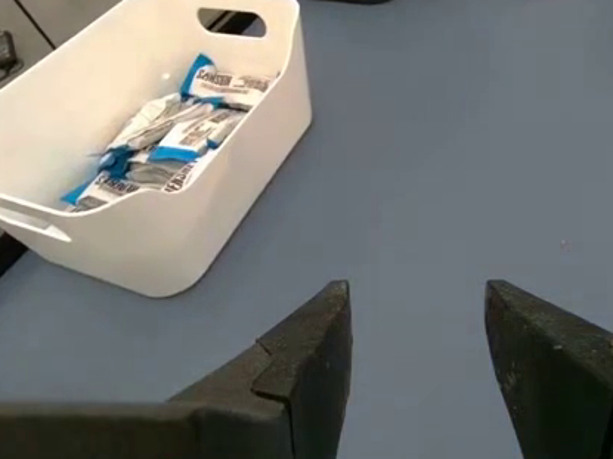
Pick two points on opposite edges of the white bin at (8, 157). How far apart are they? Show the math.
Real size ≈ 15.2 cm
Edge pixels: (57, 50), (259, 193)
Size in the image = √((259 − 57)² + (193 − 50)²) = 247 px
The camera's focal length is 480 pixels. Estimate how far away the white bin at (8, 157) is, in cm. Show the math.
Depth = focal length × real size ÷ size in the image = 480 × 15.2 ÷ 247 = 29.5 cm
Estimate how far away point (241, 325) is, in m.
0.250
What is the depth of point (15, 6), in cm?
259.4
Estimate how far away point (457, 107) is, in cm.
34.3
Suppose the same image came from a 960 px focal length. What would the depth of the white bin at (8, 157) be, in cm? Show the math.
Depth = focal length × real size ÷ size in the image = 960 × 15.2 ÷ 247 = 59.1 cm
